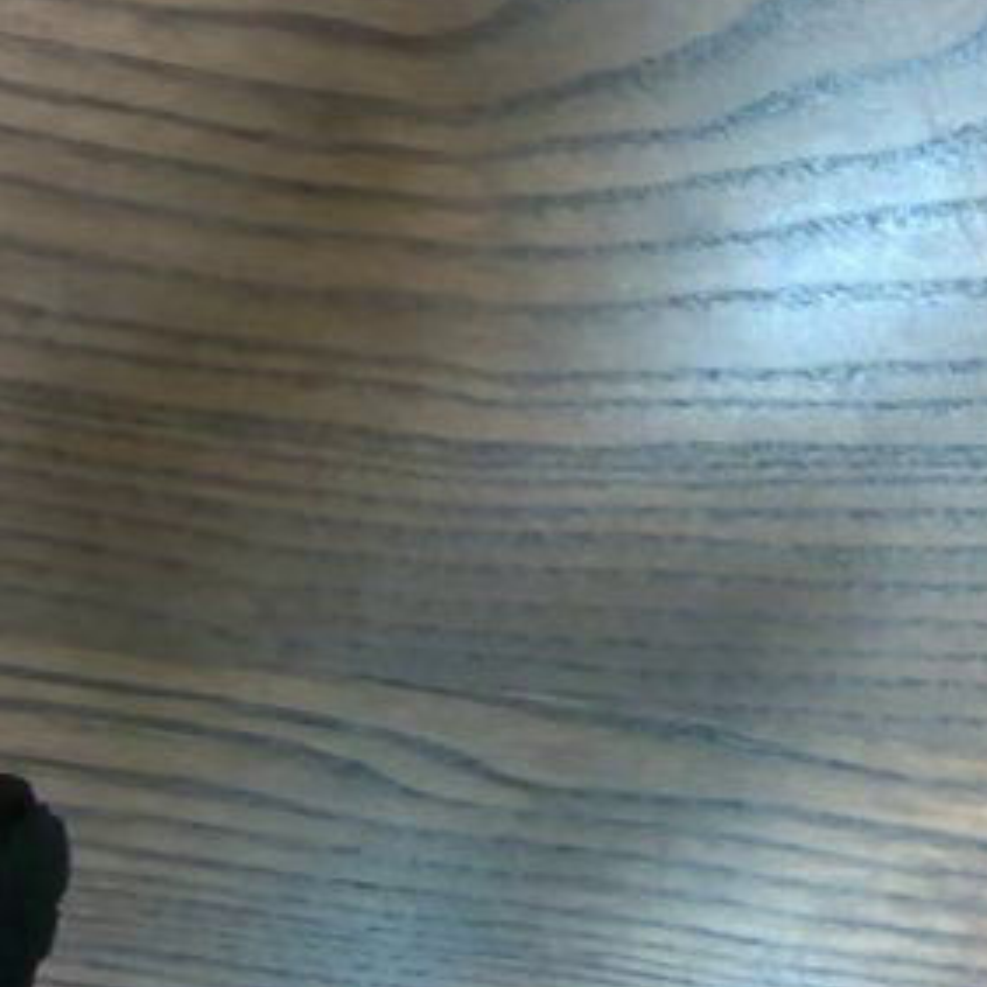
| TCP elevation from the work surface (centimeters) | 7.9 |
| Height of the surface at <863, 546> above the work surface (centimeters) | 0.0 |
